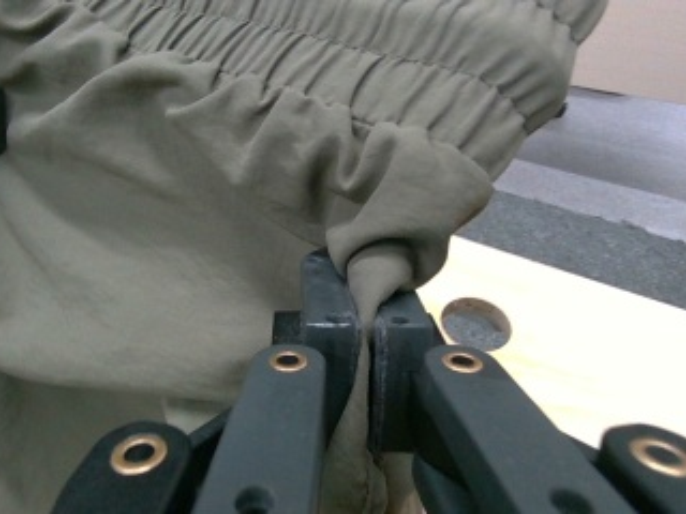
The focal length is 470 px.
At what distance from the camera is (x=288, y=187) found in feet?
0.321

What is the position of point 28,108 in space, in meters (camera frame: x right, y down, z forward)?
(-0.094, -0.045, 0.131)

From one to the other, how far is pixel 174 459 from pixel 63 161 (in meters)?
0.102

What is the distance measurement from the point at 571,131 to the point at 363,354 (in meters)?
1.873

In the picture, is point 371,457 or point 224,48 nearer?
point 371,457

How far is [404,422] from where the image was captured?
8.0cm

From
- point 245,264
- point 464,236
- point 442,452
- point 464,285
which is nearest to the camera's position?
point 442,452

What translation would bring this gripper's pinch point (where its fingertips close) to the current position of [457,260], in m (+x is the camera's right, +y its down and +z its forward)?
(0.094, -0.004, 0.282)

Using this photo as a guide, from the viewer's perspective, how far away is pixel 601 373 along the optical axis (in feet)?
1.046

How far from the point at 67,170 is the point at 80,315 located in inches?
1.58

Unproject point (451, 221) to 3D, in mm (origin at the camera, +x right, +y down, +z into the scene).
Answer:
(20, -7, 87)

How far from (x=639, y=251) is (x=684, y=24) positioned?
1.739ft

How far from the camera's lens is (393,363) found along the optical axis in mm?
79

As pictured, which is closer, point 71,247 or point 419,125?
point 419,125

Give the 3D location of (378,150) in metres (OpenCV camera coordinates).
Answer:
(0.007, -0.020, 0.091)

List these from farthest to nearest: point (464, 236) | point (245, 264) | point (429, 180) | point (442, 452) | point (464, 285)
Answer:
point (464, 236) > point (464, 285) > point (245, 264) > point (429, 180) > point (442, 452)

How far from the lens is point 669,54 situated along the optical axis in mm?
1135

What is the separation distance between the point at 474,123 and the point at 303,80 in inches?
1.48

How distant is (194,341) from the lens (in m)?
0.108

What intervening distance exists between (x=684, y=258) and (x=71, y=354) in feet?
4.826

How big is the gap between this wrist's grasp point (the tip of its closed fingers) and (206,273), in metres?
0.034

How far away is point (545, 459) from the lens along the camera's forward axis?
0.174ft

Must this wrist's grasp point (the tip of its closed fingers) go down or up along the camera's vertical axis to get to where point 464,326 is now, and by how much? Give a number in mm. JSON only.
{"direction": "down", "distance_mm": 44}

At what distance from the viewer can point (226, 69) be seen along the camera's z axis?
0.362ft

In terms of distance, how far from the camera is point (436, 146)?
0.089 metres

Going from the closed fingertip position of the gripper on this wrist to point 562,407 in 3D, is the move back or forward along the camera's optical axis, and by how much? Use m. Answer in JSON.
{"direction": "forward", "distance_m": 0.188}

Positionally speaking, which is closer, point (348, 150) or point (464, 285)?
point (348, 150)
